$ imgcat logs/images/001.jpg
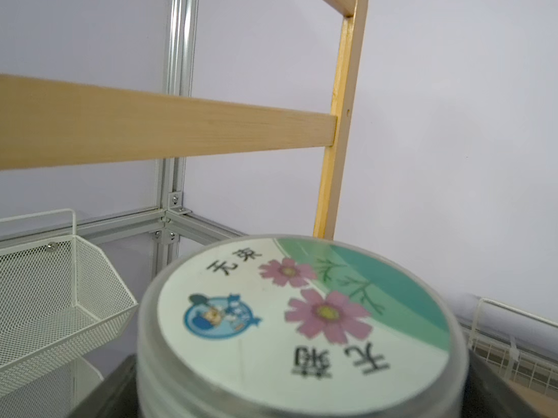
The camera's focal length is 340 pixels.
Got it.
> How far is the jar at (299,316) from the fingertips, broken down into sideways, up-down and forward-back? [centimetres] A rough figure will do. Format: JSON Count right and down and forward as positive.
{"right_cm": 0, "down_cm": -2, "forward_cm": 0}
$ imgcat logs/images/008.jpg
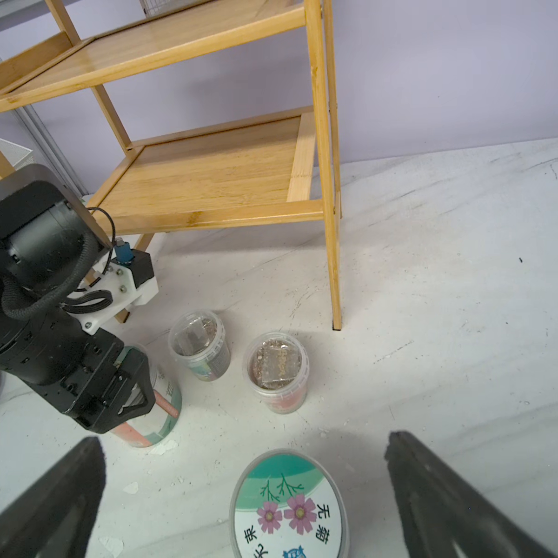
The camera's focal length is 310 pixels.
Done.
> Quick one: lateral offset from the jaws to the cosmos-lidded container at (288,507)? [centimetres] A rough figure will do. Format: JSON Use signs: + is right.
{"right_cm": 3}
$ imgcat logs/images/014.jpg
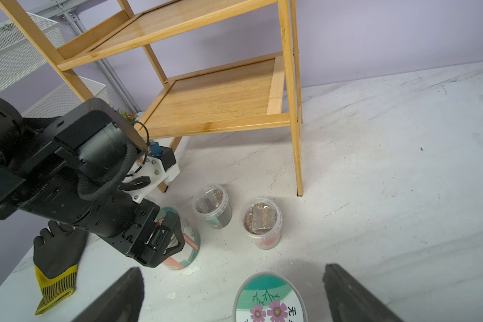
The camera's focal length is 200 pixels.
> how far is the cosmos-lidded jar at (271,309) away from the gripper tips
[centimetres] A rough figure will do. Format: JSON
{"estimate_cm": 18}
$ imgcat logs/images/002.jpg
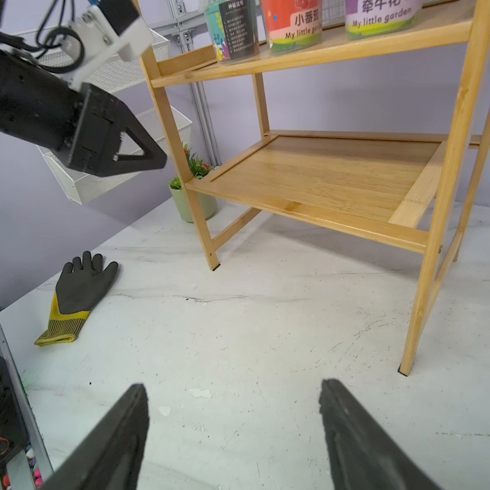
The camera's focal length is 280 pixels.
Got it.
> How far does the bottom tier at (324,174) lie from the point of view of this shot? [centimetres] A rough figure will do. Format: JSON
{"estimate_cm": 37}
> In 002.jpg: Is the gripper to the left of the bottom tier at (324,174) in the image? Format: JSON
{"estimate": true}
